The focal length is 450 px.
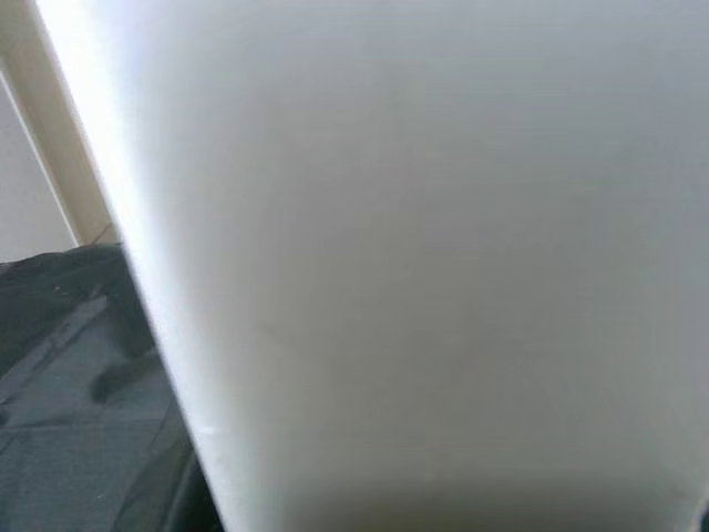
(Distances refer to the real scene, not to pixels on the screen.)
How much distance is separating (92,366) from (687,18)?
354mm

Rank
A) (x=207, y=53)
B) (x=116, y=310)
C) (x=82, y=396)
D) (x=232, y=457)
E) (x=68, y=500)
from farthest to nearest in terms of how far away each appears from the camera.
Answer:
(x=116, y=310)
(x=82, y=396)
(x=68, y=500)
(x=232, y=457)
(x=207, y=53)

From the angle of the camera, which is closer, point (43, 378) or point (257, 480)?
point (257, 480)

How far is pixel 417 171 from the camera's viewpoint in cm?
3.3

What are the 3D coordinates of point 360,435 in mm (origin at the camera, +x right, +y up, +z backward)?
(0, -18, -48)

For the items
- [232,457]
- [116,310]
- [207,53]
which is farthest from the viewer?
[116,310]

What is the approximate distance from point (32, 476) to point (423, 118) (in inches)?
11.13

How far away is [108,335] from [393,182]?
367 millimetres

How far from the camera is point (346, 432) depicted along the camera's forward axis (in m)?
0.048

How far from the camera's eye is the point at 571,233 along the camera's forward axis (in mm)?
43

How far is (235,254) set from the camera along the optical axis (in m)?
0.038

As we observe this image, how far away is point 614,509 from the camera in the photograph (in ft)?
0.167

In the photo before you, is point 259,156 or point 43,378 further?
point 43,378

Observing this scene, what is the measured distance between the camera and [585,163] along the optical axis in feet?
0.143

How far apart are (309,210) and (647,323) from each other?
0.030 m

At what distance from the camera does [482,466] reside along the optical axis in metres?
0.049

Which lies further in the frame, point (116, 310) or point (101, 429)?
point (116, 310)

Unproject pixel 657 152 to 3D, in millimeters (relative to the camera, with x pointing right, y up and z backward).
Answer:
(28, 10, -42)

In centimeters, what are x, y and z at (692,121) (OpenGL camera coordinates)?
(2.5, 1.0, -3.3)

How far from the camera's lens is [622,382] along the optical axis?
0.042 metres

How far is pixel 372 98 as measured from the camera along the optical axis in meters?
0.031

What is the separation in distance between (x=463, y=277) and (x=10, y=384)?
363 millimetres
